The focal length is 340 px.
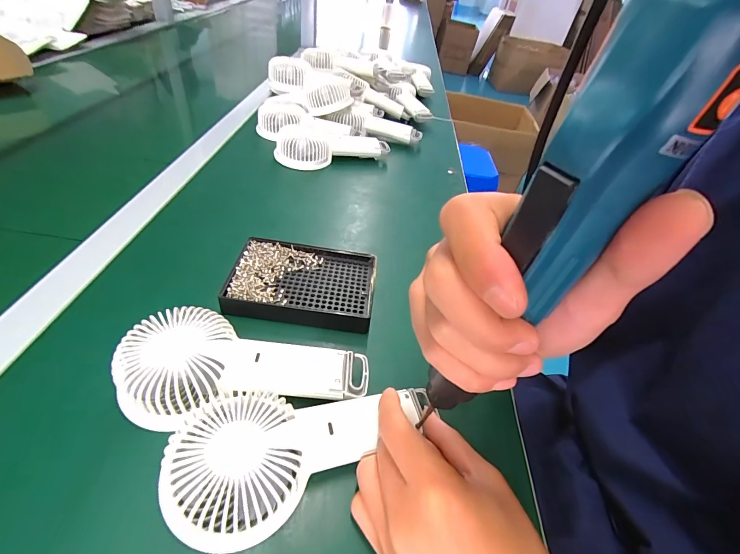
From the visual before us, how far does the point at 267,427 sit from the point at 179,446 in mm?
57

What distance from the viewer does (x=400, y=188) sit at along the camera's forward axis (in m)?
0.52

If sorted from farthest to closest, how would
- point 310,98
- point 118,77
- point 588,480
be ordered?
point 118,77, point 310,98, point 588,480

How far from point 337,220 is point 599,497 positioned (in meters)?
0.38

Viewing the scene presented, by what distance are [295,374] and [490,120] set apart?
1.89 m

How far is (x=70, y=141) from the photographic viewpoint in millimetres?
609

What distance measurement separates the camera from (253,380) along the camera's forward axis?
0.25m

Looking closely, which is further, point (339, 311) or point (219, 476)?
point (339, 311)

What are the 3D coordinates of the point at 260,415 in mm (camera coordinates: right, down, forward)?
(-69, 88, 215)

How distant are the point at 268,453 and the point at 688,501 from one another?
0.887 feet

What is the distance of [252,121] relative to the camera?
59.3 cm

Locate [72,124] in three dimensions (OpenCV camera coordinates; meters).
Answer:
(-0.524, -0.270, 0.599)

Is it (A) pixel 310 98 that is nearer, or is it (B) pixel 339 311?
(B) pixel 339 311

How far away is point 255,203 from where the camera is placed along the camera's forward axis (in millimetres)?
457

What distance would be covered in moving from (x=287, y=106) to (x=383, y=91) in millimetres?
242

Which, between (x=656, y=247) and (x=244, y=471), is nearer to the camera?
(x=656, y=247)

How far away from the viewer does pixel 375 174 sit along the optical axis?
21.95 inches

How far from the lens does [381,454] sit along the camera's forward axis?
0.19 metres

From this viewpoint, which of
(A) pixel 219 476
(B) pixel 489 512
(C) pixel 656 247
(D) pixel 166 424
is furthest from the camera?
(D) pixel 166 424

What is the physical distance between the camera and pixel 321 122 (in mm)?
566

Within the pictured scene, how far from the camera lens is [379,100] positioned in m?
0.69

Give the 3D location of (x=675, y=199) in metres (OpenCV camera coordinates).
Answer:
(0.086, -0.022, 0.096)

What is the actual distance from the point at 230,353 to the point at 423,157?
498mm
